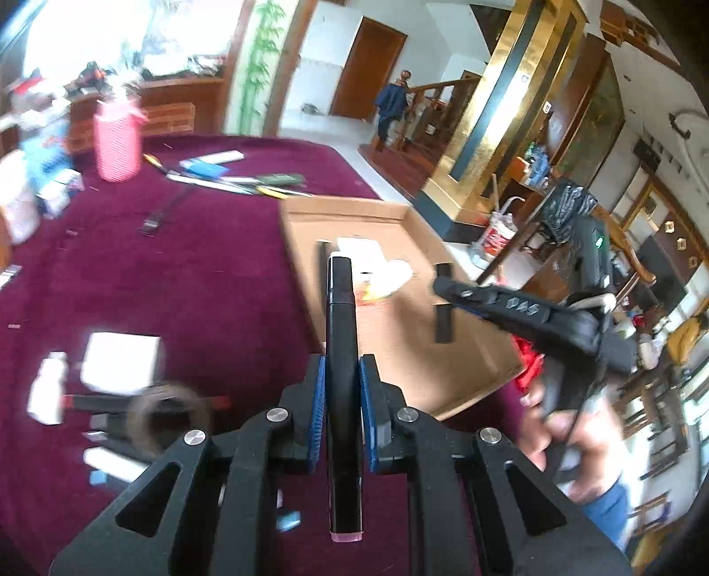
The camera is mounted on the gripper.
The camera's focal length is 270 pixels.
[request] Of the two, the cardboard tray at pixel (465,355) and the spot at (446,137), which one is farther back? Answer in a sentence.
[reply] As for the cardboard tray at pixel (465,355) and the spot at (446,137), the farther away is the spot at (446,137).
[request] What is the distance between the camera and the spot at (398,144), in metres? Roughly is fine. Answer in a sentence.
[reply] The depth of the spot at (398,144) is 2.94m.
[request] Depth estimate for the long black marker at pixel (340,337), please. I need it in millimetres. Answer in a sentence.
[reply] The camera sees the long black marker at pixel (340,337) at a depth of 124mm.
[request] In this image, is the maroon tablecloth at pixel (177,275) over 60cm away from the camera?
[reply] No.
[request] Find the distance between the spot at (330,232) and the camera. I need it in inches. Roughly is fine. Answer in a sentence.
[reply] The distance from the camera to the spot at (330,232) is 15in.
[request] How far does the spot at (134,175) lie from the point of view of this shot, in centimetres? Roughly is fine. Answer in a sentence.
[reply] The camera sees the spot at (134,175) at a depth of 34cm.
